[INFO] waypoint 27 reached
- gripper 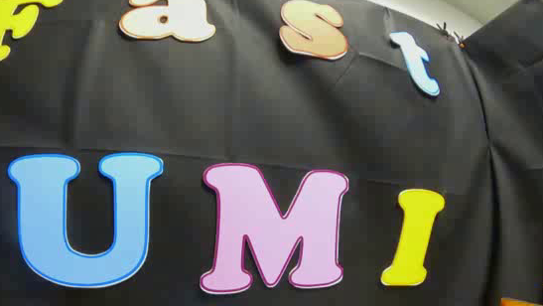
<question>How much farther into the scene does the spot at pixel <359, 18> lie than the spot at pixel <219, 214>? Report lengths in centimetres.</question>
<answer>35.8 cm</answer>
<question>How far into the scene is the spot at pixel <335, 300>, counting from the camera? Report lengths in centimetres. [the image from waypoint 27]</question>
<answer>68.8 cm</answer>
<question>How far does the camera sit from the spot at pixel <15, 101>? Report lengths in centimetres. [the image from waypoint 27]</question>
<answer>55.2 cm</answer>
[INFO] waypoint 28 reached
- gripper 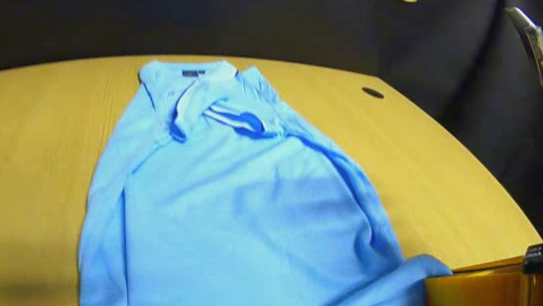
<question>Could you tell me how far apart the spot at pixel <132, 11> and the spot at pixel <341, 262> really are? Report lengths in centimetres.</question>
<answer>55.1 cm</answer>
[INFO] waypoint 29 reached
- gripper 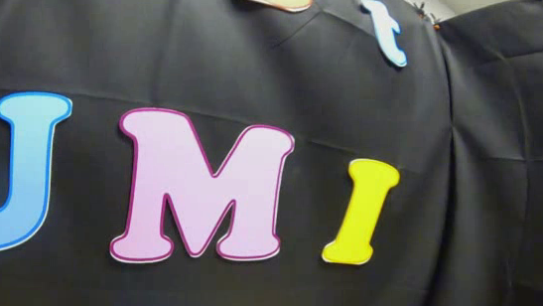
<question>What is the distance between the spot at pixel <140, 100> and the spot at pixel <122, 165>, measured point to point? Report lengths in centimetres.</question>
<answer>13.7 cm</answer>
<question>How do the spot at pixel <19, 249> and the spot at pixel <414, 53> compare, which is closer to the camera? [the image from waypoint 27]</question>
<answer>the spot at pixel <19, 249></answer>
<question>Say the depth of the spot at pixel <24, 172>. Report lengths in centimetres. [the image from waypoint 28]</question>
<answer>24.6 cm</answer>
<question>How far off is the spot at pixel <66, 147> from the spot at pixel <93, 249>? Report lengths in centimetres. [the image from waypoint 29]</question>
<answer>21.0 cm</answer>
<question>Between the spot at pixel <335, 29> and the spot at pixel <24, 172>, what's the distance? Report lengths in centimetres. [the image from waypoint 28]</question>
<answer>66.4 cm</answer>
